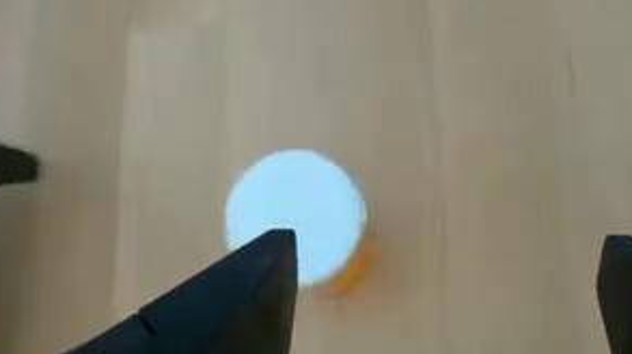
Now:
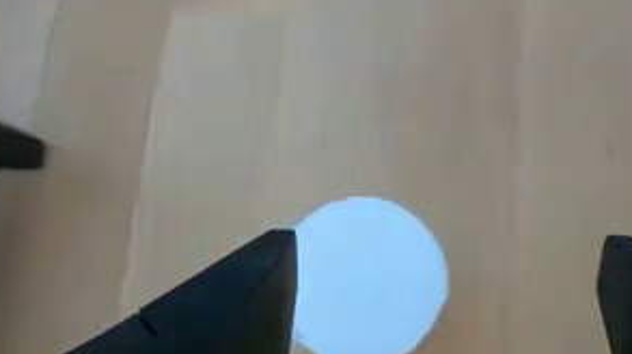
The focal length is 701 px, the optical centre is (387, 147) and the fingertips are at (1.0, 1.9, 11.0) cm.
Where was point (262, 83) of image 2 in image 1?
[212, 83]
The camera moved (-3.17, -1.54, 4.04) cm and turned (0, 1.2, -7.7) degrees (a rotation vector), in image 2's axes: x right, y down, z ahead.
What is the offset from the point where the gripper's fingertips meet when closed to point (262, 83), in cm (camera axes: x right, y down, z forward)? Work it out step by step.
Match in image 1: (212, 83)
Lens distortion: small
Corrected for the turn = (212, 83) rotated by (0, -1.2, 7.7) degrees = (207, 59)
Parallax in x = 207 - 262 = -55 px
Pixels from centre = 207 - 387 = -180 px
Depth = (focal length × move right - pixels from centre × move ahead) / parallax = (701 × (-3.17) - (-180) × 4.04) / (-55) = (-2222.17 - (-727.2)) / (-55) = -1494.97 / (-55) = 27.2 cm
Right of the camera = (x - centre x) × depth / focal length = (262 - 387) × 27.2 / 701 = -4.9 cm
Down from the camera = (y - centre y) × depth / focal length = (83 - 147) × 27.2 / 701 = -2.5 cm
Offset = (right, down, depth) - fingertips = (-4.9, -2.5, 27.2) - (1.0, 1.9, 11.0) = (-5.9, -4.4, 16.2) cm
Between the fingers? no
